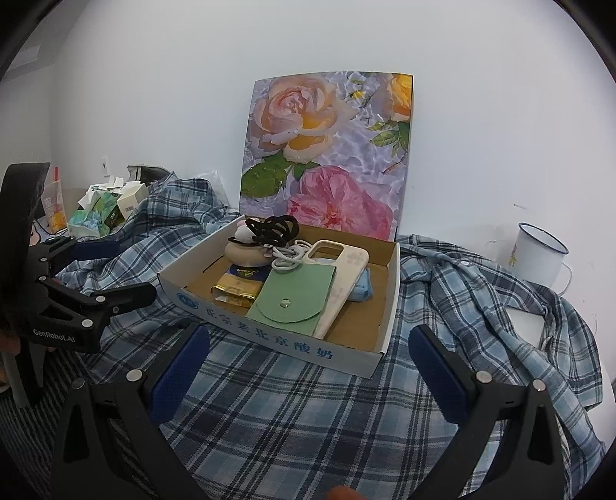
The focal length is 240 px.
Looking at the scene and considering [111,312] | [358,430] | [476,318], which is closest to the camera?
[111,312]

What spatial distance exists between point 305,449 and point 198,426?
0.081m

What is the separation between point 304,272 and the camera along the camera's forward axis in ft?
0.795

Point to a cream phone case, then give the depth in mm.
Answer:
[343, 281], 240 mm

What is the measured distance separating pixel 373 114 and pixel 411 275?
0.247 metres

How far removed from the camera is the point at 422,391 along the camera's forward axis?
0.514 feet

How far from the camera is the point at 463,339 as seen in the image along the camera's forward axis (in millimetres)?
188

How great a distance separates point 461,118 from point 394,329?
358mm

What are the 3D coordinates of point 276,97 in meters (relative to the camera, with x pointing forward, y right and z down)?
(0.362, -0.057, -0.292)

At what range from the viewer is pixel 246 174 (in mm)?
424

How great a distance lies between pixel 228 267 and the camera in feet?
0.913

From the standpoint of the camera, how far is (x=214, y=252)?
31.1 centimetres

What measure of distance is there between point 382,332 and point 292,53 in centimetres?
48.4

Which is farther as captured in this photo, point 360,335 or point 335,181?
point 335,181

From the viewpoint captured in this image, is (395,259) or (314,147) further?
(314,147)

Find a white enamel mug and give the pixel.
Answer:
(539, 258)

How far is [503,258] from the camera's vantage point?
0.355 m

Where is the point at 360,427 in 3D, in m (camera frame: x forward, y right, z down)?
(0.136, 0.039, 0.124)

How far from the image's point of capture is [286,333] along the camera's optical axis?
0.174 m
